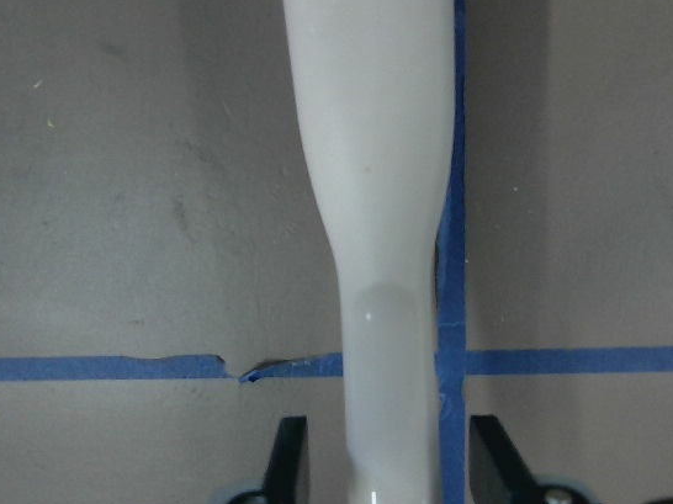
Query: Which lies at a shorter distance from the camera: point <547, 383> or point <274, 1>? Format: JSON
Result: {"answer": "point <274, 1>"}
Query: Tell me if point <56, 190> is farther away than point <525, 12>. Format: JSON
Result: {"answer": true}
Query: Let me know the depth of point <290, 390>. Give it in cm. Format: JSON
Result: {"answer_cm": 21.7}
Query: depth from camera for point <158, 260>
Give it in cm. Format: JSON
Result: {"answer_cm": 20.5}
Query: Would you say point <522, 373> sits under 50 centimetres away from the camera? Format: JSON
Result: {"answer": true}
